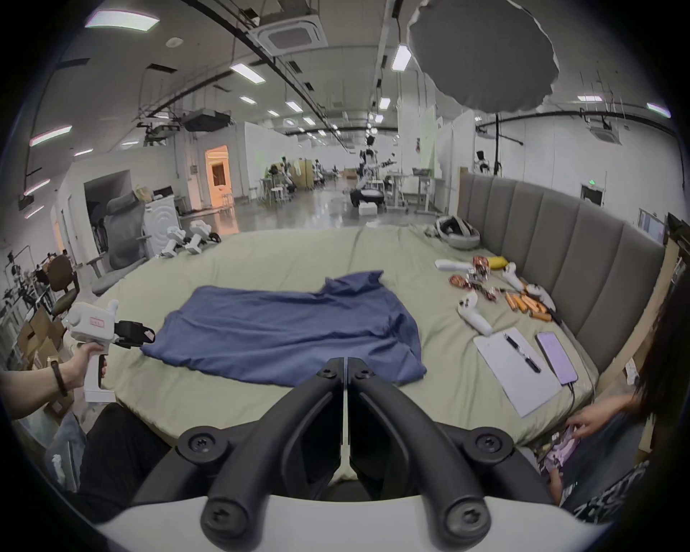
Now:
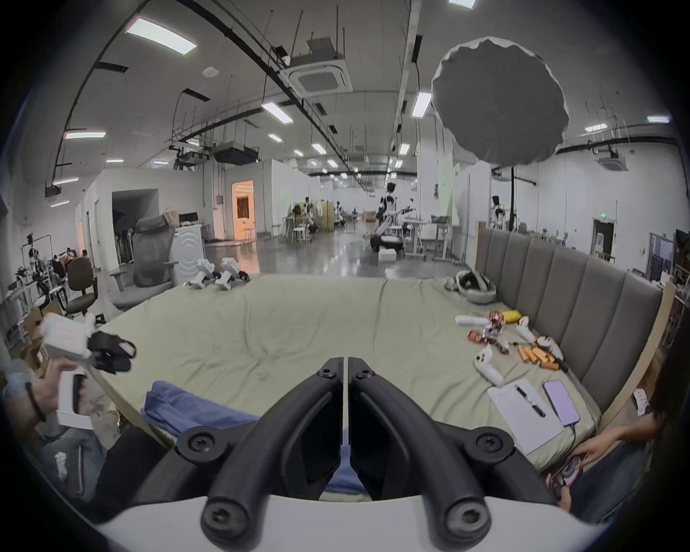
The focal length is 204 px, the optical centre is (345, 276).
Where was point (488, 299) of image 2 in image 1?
[472, 244]
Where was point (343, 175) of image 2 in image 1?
[321, 132]
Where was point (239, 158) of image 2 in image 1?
[210, 125]
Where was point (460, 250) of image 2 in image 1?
[443, 203]
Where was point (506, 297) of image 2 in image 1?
[490, 245]
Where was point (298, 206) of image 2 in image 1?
[274, 166]
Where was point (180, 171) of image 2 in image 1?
[150, 148]
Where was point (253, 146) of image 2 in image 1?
[224, 111]
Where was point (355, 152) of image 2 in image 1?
[333, 108]
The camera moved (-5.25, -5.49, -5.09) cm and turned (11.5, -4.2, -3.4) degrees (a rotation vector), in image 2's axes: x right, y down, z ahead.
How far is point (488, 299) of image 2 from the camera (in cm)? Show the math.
Same point in image 1: (472, 244)
Lens distortion: too large to triangulate
Depth by eye: about 81.1 cm
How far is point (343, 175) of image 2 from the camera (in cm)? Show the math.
Same point in image 1: (321, 132)
Lens distortion: too large to triangulate
Depth by eye: about 692.3 cm
